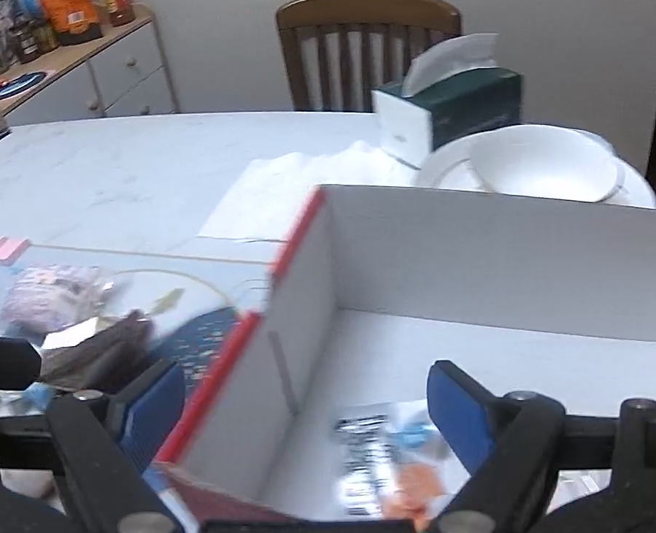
(1) How far off is the pale patterned packet @ column 51, row 293 from whoever took this picture?
1. 0.73 meters 2. 0.40 meters
Solution: 2
(2) So how far away from us is the snack packet @ column 379, row 468 in this picture?
1. 0.07 meters 2. 0.14 meters 3. 0.28 meters
Solution: 3
(3) Range to the pink eraser @ column 7, row 249?
1. 0.52 meters 2. 0.76 meters 3. 0.35 meters
Solution: 1
(4) How far from the camera would you say the silver foil wrapper @ column 95, row 344 is?
1. 0.32 meters 2. 0.21 meters 3. 0.78 meters 4. 0.50 meters
Solution: 1
(5) Give an estimate of the distance between the silver foil wrapper @ column 95, row 344 and the snack packet @ column 379, row 468.
1. 0.19 meters 2. 0.09 meters
Solution: 1
(6) So how far away from us is the surface at column 654, row 158 in this picture?
1. 1.87 meters 2. 1.22 meters
Solution: 1
(7) Estimate how far from the lens the surface at column 37, row 14 is.
1. 1.15 meters 2. 1.72 meters
Solution: 1
